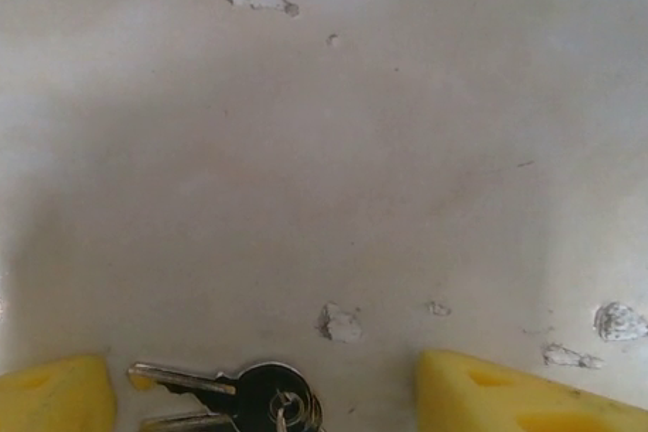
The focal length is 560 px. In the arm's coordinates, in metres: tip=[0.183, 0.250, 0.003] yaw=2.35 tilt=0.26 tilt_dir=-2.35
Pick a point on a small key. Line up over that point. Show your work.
Small key: pixel (242, 402)
Going straight down, the gripper lands at: (257, 379)
Error right in the picture ≈ -0.003 m
Error up in the picture ≈ -0.003 m
Picture right, in the arm's axes = (cos(yaw), sin(yaw)) = (cos(2.35), sin(2.35)) = (-0.703, 0.711)
Picture up, in the arm's axes = (-sin(yaw), cos(yaw)) = (-0.711, -0.703)
Move = error right × picture right + error up × picture up = -0.003 × (-0.703, 0.711) + (-0.003) × (-0.711, -0.703) = (0.004, 0.000) m
Goal = tip + move = (0.183, 0.250) + (0.004, 0.000) = (0.187, 0.250) m
Length of the move = √(0.004² + 0.000²) = 0.004 m
Lined up before moving (within 0.02 m)? 0.004 < 0.02, so yes
